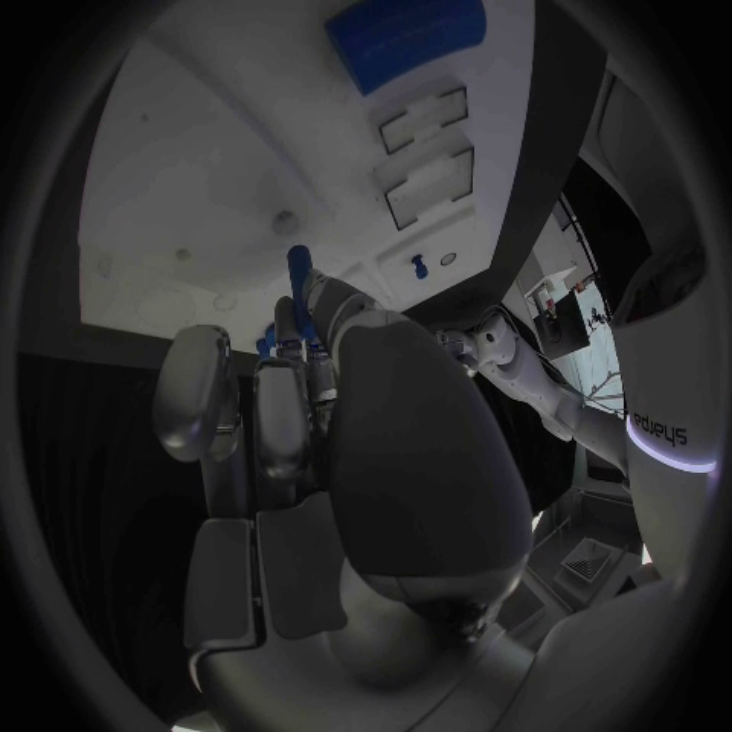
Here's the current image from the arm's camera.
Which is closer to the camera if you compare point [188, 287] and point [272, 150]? point [272, 150]
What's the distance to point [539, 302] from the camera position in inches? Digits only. 54.9
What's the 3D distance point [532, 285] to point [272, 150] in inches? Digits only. 75.6
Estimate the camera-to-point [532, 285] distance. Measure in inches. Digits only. 50.1
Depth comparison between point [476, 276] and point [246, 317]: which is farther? point [476, 276]
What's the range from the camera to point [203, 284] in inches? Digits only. 5.3
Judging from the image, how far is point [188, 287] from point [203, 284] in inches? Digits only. 0.9
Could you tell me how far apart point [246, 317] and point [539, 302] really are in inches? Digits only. 83.9
